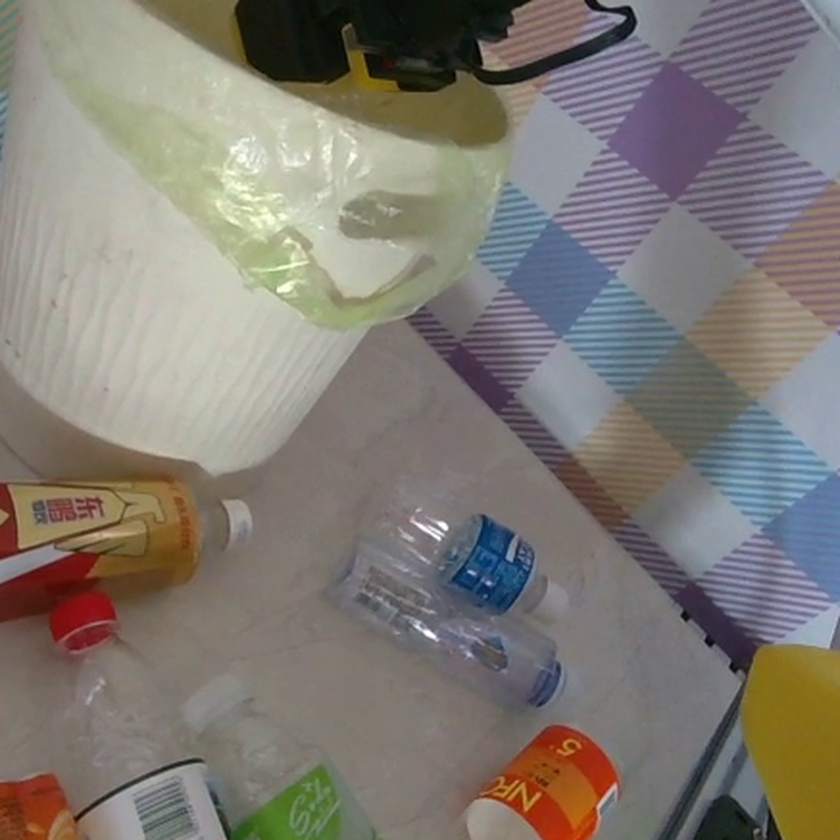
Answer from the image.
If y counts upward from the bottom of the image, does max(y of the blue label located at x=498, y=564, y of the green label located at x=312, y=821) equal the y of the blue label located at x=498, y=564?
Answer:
yes
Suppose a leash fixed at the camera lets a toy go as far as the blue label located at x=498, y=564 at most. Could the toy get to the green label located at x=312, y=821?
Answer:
yes
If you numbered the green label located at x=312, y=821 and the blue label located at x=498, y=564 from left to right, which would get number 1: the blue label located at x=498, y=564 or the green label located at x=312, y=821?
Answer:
the green label
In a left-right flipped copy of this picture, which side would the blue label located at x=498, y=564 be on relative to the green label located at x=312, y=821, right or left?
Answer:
left
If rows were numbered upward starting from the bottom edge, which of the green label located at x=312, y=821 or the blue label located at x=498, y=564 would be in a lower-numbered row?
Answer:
the green label
